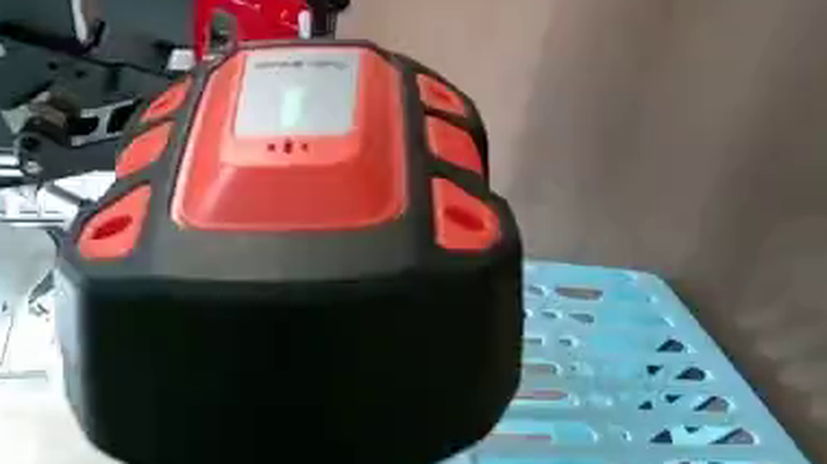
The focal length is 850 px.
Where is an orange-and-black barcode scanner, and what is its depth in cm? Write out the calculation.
Location: (292, 255)
Endpoints: (88, 435), (520, 294)
Size in pixels = sqrt((520 - 88)^2 + (435 - 294)^2) = 454 px
Physical size: about 6.2 cm
Depth = focal length * physical size / size in pixels = 850 * 6.2 / 454 = 11.6 cm
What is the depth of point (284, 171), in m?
0.123
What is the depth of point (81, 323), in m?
0.110
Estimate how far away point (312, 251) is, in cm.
11.2
